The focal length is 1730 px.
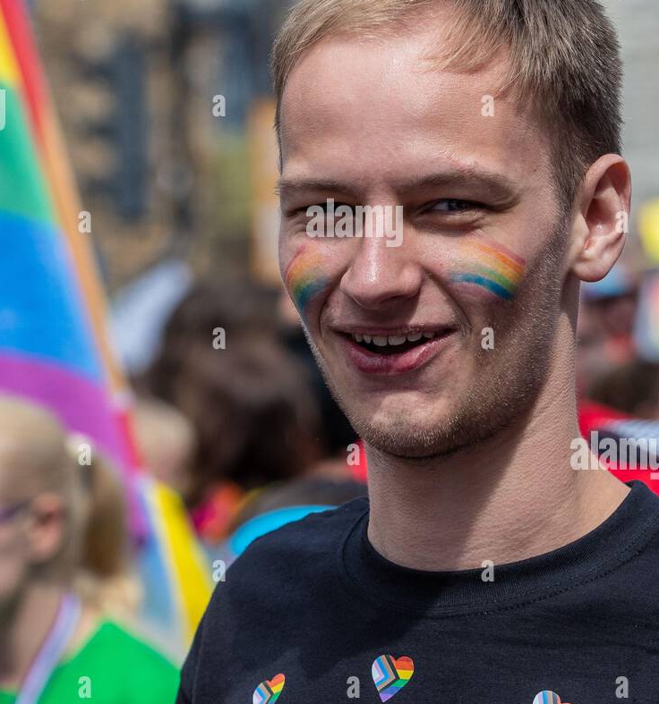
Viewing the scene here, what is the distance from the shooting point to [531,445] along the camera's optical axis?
4.73 ft

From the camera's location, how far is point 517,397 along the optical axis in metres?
1.42

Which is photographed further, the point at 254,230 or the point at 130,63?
the point at 254,230

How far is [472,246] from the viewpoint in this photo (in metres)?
1.38

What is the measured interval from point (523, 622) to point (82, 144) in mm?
14901

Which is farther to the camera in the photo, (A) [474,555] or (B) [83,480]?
(B) [83,480]

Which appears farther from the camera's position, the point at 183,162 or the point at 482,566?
the point at 183,162

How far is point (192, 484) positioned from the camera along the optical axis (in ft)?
13.8

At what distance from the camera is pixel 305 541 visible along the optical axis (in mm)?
1615

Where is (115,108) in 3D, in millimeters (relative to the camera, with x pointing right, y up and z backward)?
(-1339, 1520, -10762)

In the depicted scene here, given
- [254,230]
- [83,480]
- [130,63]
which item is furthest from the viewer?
[254,230]

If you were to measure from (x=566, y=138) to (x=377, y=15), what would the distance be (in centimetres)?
19

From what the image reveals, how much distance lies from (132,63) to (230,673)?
10.2 metres

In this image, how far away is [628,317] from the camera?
5.72m

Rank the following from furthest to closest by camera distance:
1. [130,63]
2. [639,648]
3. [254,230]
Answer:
[254,230] → [130,63] → [639,648]

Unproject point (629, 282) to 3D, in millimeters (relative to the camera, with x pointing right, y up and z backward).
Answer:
(1005, 234, -5786)

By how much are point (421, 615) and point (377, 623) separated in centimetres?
4

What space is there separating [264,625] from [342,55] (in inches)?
20.3

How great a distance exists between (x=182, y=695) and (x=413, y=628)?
13.9 inches

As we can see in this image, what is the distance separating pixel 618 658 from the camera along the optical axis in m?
1.36

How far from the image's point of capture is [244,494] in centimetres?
409

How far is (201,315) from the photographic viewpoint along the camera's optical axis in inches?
186

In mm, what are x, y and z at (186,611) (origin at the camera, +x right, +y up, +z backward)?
(-272, -494, -3330)
